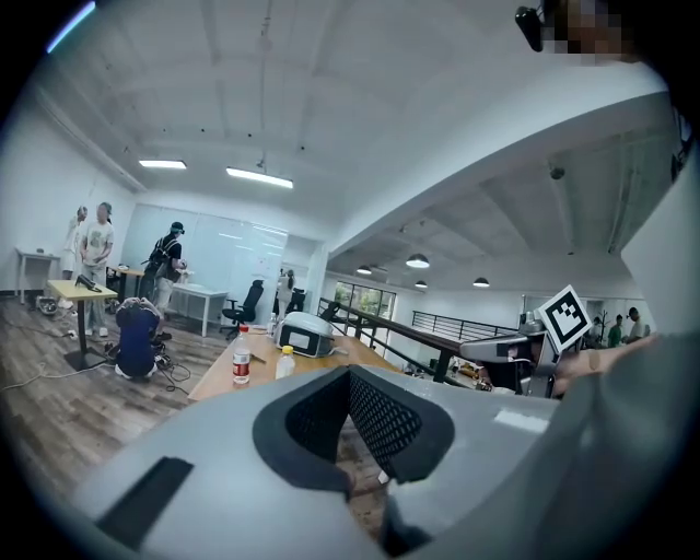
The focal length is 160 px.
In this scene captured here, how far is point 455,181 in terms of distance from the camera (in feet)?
3.371

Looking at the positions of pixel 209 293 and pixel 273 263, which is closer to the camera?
pixel 209 293

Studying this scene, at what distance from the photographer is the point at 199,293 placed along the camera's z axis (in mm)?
2219

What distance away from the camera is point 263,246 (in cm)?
350.6

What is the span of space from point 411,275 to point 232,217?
677.0cm

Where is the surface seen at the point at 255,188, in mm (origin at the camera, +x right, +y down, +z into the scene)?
(-2254, -2268, 3382)

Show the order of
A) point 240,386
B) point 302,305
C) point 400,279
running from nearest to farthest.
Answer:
point 240,386 < point 302,305 < point 400,279

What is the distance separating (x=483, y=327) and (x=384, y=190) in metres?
6.089

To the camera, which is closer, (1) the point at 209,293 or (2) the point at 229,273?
(1) the point at 209,293

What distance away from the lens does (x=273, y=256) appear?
3.598m

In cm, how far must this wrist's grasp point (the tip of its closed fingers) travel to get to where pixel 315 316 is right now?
93.4

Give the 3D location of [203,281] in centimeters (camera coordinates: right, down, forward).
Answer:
(-313.9, -1.4, 292.3)

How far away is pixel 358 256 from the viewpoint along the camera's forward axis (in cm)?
670.3

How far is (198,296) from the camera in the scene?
287.2cm

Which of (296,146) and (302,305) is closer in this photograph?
(296,146)

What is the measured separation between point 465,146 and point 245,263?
4057 millimetres

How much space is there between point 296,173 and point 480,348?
13.926 feet

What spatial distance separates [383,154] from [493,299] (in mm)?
5991

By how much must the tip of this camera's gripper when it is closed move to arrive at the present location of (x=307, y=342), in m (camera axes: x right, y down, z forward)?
(-0.249, 0.305, 0.819)

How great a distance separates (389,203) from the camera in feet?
5.844

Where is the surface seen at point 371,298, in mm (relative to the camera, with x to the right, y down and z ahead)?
(1060, 746, 7692)

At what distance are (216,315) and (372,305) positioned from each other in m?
6.179

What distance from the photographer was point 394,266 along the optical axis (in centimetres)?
677.7

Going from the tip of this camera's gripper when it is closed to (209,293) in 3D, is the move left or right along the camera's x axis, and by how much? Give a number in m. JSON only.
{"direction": "left", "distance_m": 2.415}

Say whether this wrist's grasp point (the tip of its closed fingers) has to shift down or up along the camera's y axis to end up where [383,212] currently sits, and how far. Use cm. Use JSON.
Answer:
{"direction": "up", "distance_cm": 89.5}

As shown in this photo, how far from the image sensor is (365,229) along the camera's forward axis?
7.595 feet

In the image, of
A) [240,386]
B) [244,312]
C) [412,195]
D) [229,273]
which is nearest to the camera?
[240,386]
